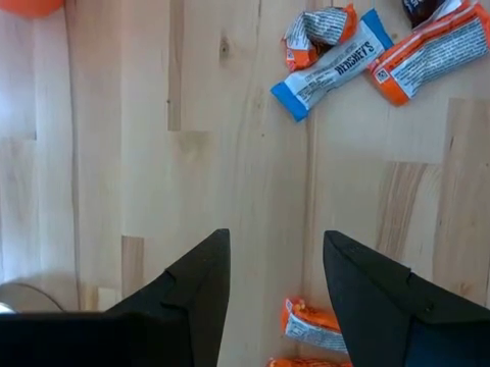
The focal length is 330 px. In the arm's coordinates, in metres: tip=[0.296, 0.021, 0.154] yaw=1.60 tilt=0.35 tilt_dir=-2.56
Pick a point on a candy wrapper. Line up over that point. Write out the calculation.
Candy wrapper: at (461, 35)
Going straight down, the gripper lands at: (299, 200)
Offset right in the image ≈ 0.110 m
Offset up in the image ≈ 0.115 m
Image right, in the arm's axes = (cos(yaw), sin(yaw)) = (cos(1.60), sin(1.60)) = (-0.029, 1.000)
Image up, in the arm's axes = (-sin(yaw), cos(yaw)) = (-1.000, -0.029)
Move = offset right × image right + offset up × image up = 0.110 × (-0.029, 1.000) + 0.115 × (-1.000, -0.029) = (-0.118, 0.107) m
Goal = tip + move = (0.296, 0.021) + (-0.118, 0.107) = (0.178, 0.128) m
Distance to move = √((-0.118)² + 0.107²) = 0.159 m
Lined up before moving (within 0.02 m)? 0.159 ≥ 0.02, so no
